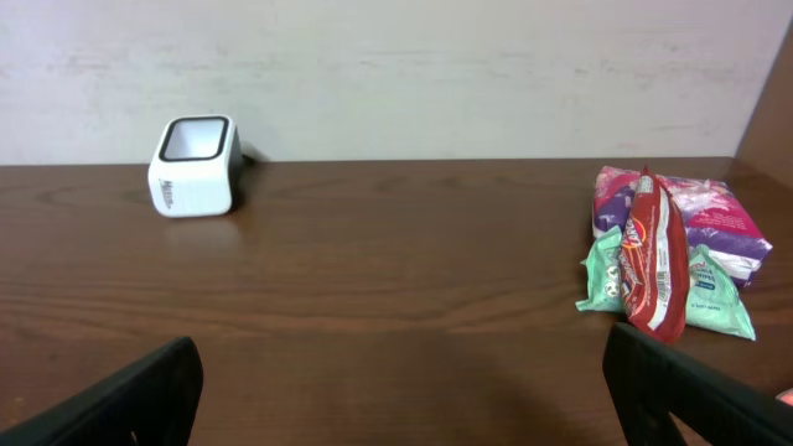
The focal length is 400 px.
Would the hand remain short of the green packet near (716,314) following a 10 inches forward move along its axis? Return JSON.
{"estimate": false}
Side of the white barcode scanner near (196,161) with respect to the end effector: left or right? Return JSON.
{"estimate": "left"}
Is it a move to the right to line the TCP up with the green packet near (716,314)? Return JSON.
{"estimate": true}
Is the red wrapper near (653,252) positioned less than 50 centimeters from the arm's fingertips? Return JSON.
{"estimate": true}
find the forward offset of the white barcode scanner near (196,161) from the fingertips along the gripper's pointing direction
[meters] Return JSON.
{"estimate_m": 0.360}
